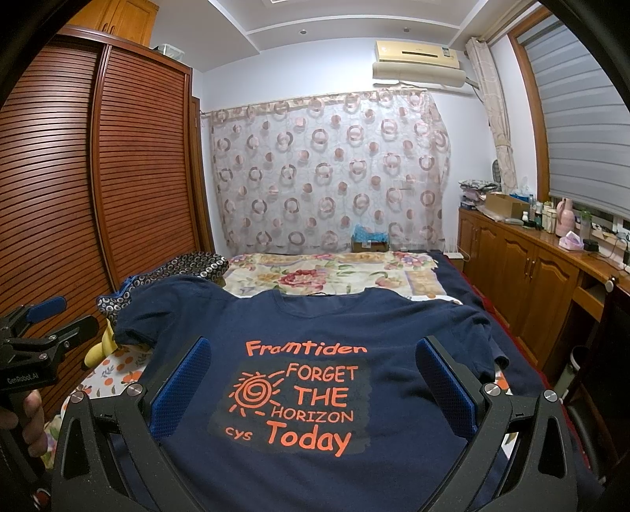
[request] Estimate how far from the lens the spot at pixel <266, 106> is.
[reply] It's 1.88 m away.
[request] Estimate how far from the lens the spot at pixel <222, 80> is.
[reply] It's 1.85 m away.
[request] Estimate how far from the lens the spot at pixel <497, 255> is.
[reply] It's 1.34 m away.
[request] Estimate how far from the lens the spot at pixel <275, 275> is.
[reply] It's 1.30 m away.
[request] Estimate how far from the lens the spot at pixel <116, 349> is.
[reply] It's 0.35 m away.
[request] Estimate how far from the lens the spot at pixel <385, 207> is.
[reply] It's 2.04 m away.
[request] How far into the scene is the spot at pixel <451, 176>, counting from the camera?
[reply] About 1.83 m.
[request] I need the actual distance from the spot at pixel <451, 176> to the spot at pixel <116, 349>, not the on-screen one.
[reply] roughly 2.42 m
